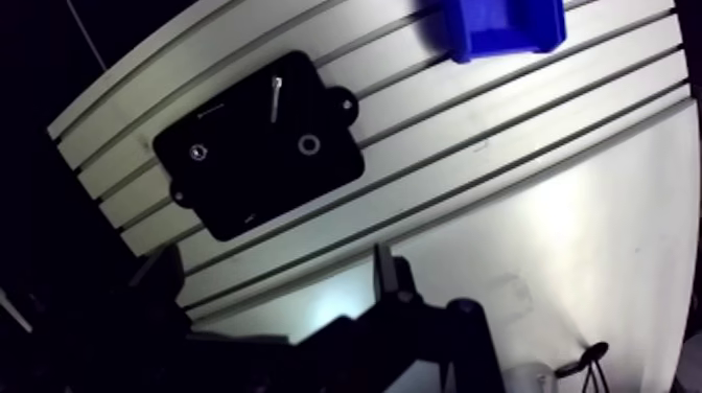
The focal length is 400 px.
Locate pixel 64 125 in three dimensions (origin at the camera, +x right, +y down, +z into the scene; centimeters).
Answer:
(-35.8, -10.3, 40.7)

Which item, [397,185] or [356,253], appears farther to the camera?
[356,253]

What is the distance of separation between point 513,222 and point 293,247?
27.4 centimetres

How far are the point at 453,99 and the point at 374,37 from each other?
109mm

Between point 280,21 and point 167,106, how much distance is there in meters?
0.156

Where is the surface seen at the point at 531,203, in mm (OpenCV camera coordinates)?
(225, -5, 453)

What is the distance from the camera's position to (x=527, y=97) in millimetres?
402

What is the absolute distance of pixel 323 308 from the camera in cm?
51.8

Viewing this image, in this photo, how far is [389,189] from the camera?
45.4 centimetres

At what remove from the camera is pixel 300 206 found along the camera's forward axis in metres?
0.447

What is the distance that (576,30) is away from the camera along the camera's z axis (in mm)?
363

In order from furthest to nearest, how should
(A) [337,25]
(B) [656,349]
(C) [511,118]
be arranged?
(B) [656,349] > (C) [511,118] > (A) [337,25]

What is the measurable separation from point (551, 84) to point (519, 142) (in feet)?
0.258

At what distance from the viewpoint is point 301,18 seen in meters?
0.373

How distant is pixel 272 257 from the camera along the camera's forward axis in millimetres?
495

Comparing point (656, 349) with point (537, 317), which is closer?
point (537, 317)

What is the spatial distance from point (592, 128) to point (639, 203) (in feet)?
0.476

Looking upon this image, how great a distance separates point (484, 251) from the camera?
481 mm

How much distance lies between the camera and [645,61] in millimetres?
377

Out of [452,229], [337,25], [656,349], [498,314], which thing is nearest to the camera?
[337,25]

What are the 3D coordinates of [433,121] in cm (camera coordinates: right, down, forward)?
(9.2, -9.2, 41.7)

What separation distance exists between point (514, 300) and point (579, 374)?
288 millimetres

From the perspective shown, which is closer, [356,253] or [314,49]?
[314,49]
